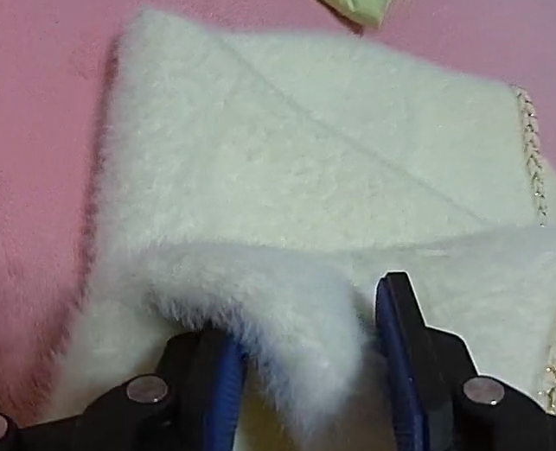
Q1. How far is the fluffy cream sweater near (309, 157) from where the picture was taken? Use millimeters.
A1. 187 mm

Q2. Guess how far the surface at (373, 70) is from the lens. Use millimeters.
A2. 231 mm

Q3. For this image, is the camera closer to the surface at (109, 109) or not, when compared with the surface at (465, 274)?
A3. yes

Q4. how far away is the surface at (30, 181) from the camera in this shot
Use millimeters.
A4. 145 mm

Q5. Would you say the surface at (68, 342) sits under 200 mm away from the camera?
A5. yes

